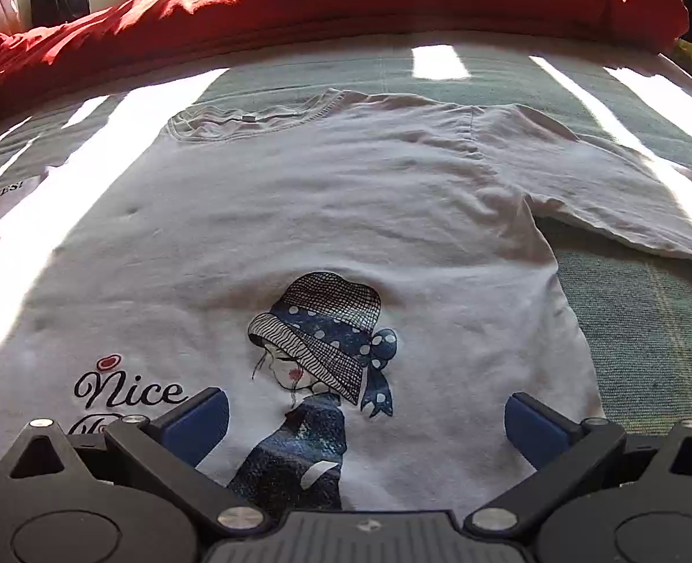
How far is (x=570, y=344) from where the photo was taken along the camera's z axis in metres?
0.165

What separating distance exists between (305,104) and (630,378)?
37.5cm

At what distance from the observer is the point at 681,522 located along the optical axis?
4.2cm

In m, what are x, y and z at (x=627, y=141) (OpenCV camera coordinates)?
(0.259, -0.133, 0.323)

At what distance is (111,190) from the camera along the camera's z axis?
328 millimetres

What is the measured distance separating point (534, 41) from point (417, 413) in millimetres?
702

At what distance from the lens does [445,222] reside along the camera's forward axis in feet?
0.780

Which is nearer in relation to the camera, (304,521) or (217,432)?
(304,521)

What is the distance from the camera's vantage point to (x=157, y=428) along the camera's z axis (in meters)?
0.094

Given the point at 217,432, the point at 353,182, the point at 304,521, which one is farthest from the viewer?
the point at 353,182

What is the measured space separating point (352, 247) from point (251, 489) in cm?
13.5

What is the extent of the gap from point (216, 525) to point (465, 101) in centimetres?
40.9

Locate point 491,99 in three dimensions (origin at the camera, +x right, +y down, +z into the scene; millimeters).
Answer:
(141, -181, 382)

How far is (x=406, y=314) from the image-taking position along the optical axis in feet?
0.638

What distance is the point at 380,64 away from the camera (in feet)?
1.634

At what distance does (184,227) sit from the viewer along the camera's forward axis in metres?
0.264

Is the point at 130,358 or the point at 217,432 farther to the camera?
the point at 130,358

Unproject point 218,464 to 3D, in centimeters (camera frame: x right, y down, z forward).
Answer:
(-5.0, 7.0, 15.1)

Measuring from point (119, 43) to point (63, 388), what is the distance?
0.780 metres

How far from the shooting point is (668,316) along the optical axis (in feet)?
0.576

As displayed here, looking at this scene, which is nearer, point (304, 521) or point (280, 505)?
point (304, 521)

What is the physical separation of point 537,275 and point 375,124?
0.691 ft

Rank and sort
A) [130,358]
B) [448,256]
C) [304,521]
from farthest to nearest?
[448,256]
[130,358]
[304,521]
